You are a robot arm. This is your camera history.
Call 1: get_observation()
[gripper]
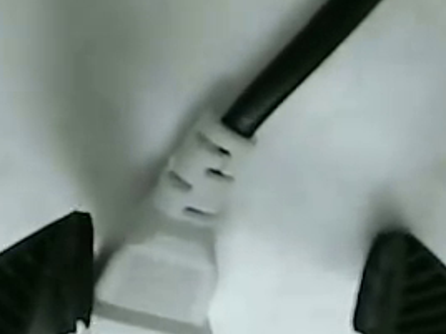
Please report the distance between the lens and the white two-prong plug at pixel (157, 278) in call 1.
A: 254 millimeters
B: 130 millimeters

B

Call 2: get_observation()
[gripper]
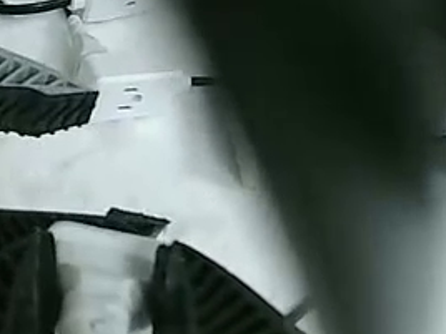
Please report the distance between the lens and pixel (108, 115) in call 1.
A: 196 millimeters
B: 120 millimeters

B

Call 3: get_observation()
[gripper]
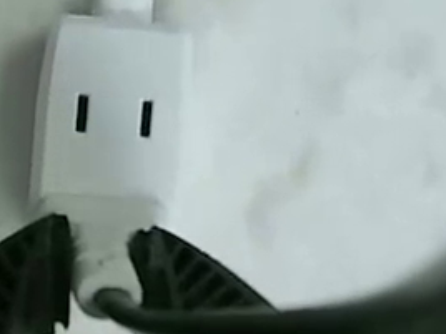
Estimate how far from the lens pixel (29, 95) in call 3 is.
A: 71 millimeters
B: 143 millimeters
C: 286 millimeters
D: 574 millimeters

B

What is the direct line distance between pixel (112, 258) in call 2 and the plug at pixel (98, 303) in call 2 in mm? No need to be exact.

10 millimeters.

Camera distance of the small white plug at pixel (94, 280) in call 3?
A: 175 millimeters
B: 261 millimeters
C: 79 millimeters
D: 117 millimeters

D

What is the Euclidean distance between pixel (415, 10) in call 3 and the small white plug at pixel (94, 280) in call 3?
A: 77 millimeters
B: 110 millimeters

A

